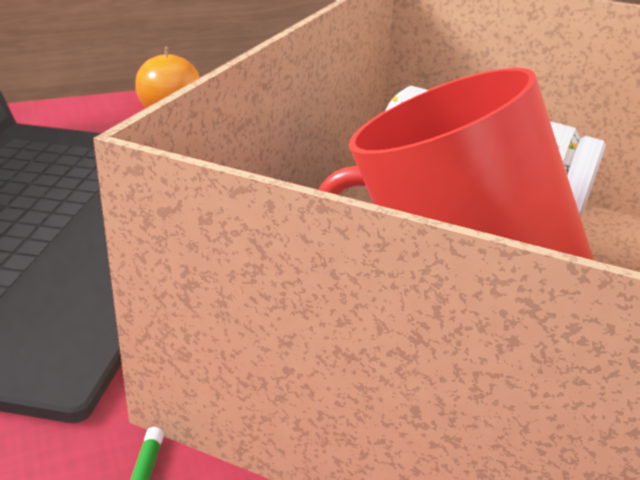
Query: Distance between the spot at pixel <107, 427> and the spot at pixel <534, 305> please
Give it in centimeters. Digits only.
Result: 25.0
Query: Distance between the spot at pixel <328, 405> and the spot at pixel <596, 345> please
Give it in centimeters. Digits only.
Result: 12.5
Query: Distance between the spot at pixel <357, 388> and the spot at pixel <481, 466> please
Give it in centimeters. Digits only.
Result: 6.2
Query: Estimate the distance from the camera to the spot at pixel <481, 466>. Give it in centimeters. Digits only.
Result: 32.2
Query: I'm checking: the spot at pixel <534, 305> further than 11 cm from the camera? Write 1 for yes and 0 for no.
Result: 1
Query: Taking 68 cm as the threshold, is the spot at pixel <357, 388> beyond it from the camera? Write 1 for yes and 0 for no.
Result: 0
Query: Estimate depth: the spot at pixel <20, 385>. Give it in centimeters. Digits only.
Result: 41.9
